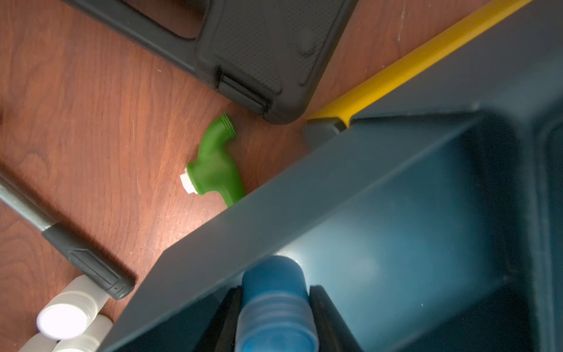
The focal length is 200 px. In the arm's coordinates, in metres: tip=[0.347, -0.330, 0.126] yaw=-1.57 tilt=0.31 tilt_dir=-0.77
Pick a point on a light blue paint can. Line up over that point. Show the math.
Light blue paint can: at (273, 317)
Spot straight below the gripper: (253, 207)
Error right in the image ≈ -0.007 m, ignoring height (the point only appears right of the landing spot because of the viewpoint)
Error up in the image ≈ 0.016 m, ignoring height (the point only appears below the landing spot because of the viewpoint)
Image right, in the arm's axes = (cos(yaw), sin(yaw)) = (cos(-1.57), sin(-1.57)) = (0.001, -1.000)
Image up, in the arm's axes = (-sin(yaw), cos(yaw)) = (1.000, 0.001)
Move = error right * image right + error up * image up = -0.007 * (0.001, -1.000) + 0.016 * (1.000, 0.001) = (0.016, 0.007) m
New position = tip + move = (0.347, -0.330) + (0.016, 0.007) = (0.363, -0.323) m
Distance to move = sqrt(0.016^2 + 0.007^2) = 0.017 m
Lined up before moving (within 0.02 m)? 0.017 < 0.02, so yes
